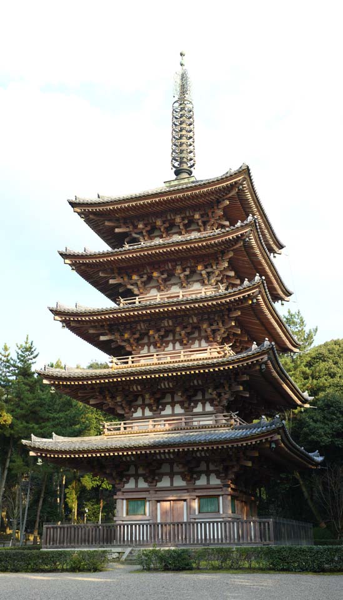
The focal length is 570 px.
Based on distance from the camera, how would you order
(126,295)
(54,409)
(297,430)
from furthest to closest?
(54,409), (297,430), (126,295)

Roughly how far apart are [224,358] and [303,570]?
8858mm

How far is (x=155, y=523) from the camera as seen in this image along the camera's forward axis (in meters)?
23.2

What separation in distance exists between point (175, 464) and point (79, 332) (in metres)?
8.79

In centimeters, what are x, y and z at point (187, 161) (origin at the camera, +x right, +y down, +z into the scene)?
(101, -860, 3519)

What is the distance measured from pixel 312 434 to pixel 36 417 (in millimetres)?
26591

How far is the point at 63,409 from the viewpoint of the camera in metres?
57.4

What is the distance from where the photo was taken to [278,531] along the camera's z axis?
23.4m

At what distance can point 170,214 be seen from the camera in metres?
29.9

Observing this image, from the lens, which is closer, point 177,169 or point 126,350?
point 126,350

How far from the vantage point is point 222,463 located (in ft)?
78.6

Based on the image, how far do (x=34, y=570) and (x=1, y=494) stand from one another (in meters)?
35.2

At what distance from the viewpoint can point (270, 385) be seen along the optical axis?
27.4 meters

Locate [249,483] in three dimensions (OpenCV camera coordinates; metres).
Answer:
(3.77, 8.84, 27.31)

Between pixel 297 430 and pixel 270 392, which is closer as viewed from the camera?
pixel 270 392

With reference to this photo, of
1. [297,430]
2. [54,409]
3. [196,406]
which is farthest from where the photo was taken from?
[54,409]

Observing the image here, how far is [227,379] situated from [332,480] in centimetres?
2174

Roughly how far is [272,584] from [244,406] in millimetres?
12855

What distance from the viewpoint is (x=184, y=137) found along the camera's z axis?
1422 inches

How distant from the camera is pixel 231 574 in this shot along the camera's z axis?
18297 mm

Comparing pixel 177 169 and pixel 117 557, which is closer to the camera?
pixel 117 557

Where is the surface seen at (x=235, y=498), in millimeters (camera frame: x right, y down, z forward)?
(2889, 8906, 25422)

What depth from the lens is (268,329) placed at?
1162 inches
